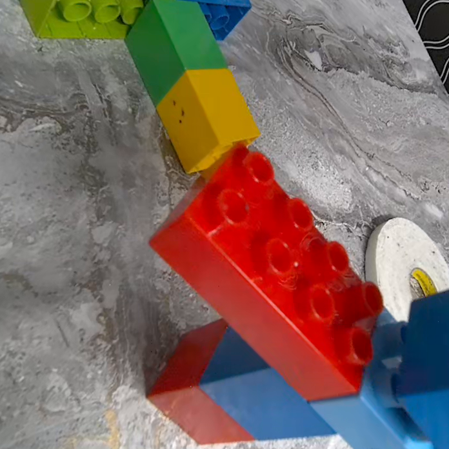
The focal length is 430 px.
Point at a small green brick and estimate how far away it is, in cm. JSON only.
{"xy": [169, 40], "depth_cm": 21.2}
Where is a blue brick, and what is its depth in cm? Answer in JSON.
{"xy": [242, 384], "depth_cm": 13.9}
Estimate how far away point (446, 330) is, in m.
0.107
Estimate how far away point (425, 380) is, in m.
0.100
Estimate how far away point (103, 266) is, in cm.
18.3
